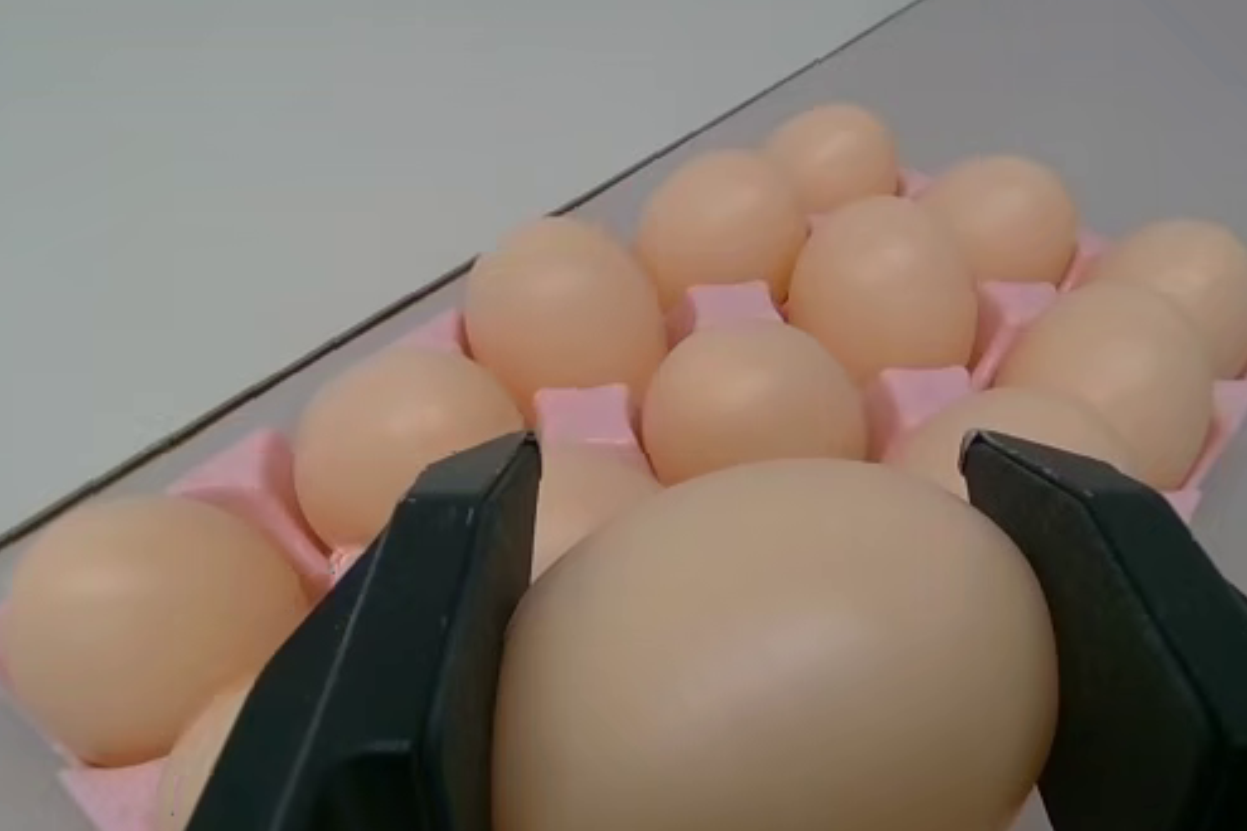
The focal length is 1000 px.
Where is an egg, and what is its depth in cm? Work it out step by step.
Pixel: (777, 696)
Endpoints: (497, 723), (1051, 723)
Apparent span = 1051 − 497 = 554 px
True span ≈ 4.2 cm
Depth = focal length × true span / apparent span = 1000 × 4.2 / 554 = 7.6 cm
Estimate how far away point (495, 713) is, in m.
0.075
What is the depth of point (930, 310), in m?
0.185
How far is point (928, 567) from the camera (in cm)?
7.6
